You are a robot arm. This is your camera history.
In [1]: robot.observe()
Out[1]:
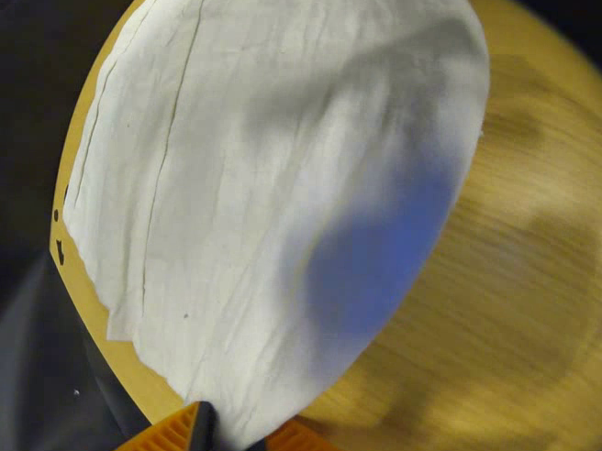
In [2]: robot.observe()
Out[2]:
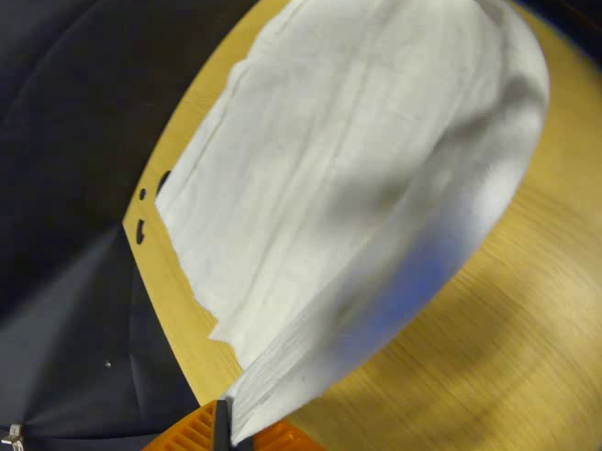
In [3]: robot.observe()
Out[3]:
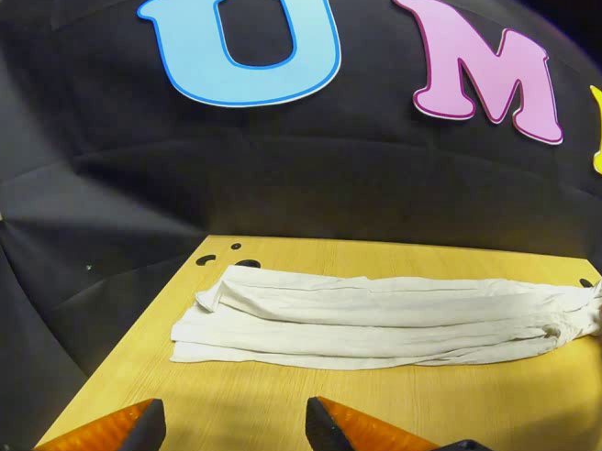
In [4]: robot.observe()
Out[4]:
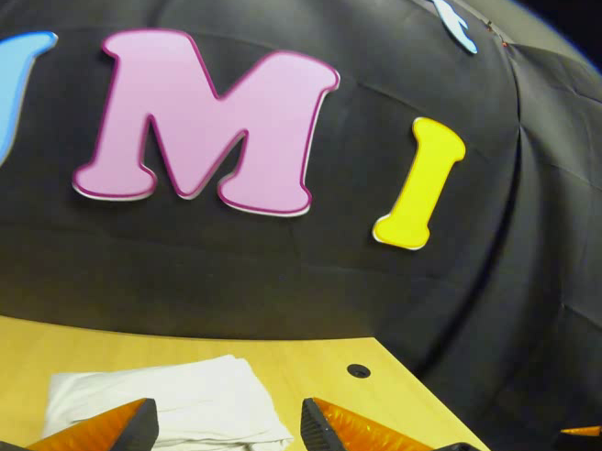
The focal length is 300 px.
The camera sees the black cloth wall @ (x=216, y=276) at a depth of 465 millimetres.
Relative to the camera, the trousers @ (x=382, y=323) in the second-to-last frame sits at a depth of 419 millimetres.
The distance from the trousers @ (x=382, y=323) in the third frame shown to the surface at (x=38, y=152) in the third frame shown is 806 millimetres.
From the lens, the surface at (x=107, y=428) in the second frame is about 349 millimetres away.
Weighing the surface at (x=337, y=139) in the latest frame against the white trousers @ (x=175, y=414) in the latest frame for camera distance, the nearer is the white trousers @ (x=175, y=414) in the latest frame.
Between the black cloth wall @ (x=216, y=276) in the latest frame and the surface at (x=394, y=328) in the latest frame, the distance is 486 millimetres.
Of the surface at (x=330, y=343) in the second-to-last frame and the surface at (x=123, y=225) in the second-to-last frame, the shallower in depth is the surface at (x=330, y=343) in the second-to-last frame.
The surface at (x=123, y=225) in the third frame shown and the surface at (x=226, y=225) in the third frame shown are 256 millimetres apart.
